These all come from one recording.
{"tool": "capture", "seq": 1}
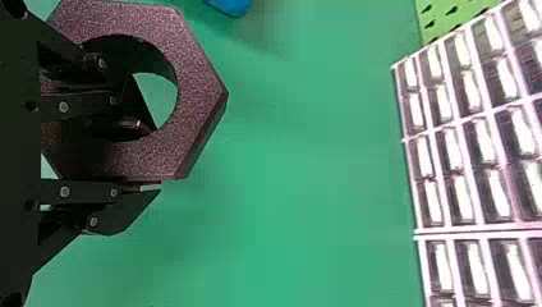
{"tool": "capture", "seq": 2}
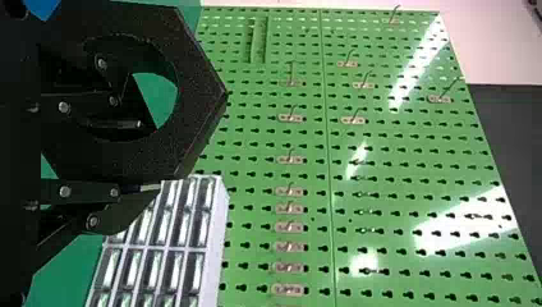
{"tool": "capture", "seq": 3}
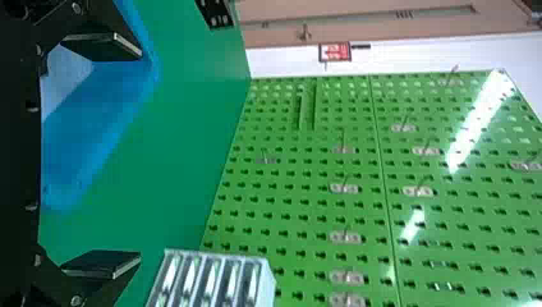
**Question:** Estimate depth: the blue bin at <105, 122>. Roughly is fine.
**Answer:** 12 in

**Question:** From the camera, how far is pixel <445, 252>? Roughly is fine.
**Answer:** 26 in

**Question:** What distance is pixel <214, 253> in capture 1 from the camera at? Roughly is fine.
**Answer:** 10 in

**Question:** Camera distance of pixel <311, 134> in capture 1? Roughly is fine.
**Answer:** 15 in

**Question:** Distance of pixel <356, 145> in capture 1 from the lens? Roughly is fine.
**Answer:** 17 in

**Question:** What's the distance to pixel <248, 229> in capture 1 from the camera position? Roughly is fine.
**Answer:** 11 in

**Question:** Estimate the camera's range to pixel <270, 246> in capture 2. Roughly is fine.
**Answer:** 28 in

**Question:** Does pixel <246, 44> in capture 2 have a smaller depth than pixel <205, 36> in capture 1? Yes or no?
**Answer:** no

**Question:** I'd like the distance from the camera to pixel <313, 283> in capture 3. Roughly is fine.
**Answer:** 25 in

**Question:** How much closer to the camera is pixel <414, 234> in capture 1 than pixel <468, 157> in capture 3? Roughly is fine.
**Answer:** 14 in

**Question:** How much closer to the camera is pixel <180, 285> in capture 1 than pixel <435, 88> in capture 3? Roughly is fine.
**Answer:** 31 in

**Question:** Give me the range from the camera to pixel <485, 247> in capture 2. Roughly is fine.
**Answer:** 27 in

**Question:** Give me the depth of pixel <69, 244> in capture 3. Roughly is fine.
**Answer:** 14 in

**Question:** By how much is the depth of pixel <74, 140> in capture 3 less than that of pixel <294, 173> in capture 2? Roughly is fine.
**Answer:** 20 in

